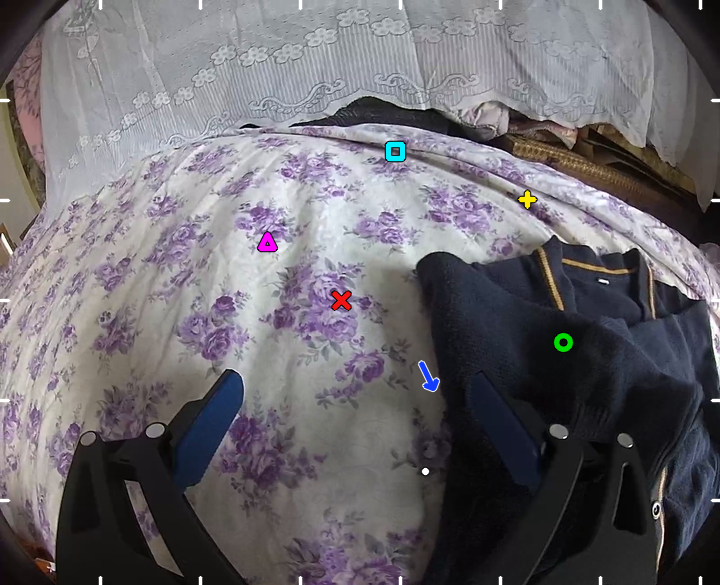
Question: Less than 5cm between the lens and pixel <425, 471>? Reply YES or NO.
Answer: NO

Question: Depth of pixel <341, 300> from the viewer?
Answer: ~17.5cm

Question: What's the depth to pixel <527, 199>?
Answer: ~22.6cm

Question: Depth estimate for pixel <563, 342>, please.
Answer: ~13.0cm

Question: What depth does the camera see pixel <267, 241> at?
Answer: ~20.3cm

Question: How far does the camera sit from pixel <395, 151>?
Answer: ~29.8cm

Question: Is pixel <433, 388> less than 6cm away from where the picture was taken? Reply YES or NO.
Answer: NO

